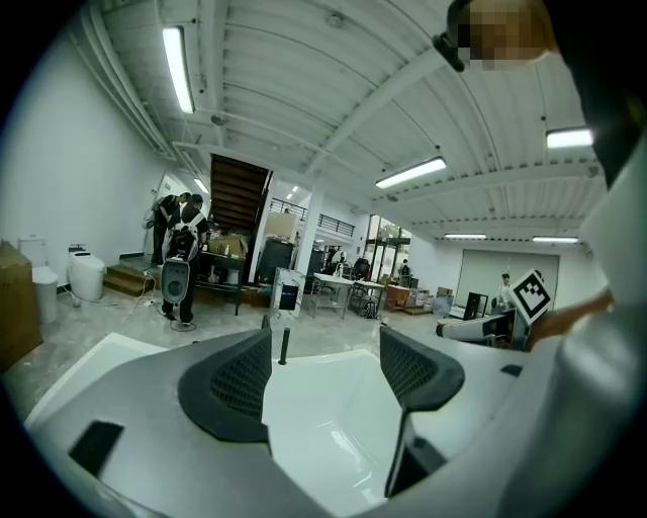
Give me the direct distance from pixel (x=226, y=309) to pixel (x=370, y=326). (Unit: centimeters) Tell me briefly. Looks like 271 centimetres.
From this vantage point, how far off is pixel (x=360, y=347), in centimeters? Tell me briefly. I'd say 203 centimetres.
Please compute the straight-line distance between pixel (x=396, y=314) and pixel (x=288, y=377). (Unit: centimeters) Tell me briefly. It comes to 433 centimetres.
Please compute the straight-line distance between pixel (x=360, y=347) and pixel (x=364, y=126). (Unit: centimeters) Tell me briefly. Roughly 307 centimetres in a straight line.
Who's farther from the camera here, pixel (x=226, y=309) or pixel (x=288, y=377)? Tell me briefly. It would be pixel (x=226, y=309).
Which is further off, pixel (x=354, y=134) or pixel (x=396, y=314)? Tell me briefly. Pixel (x=396, y=314), I'd say.
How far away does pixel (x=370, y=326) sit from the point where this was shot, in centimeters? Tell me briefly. 294 centimetres.
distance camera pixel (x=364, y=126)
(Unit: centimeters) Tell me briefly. Pixel (x=364, y=126) sits about 162 centimetres away.
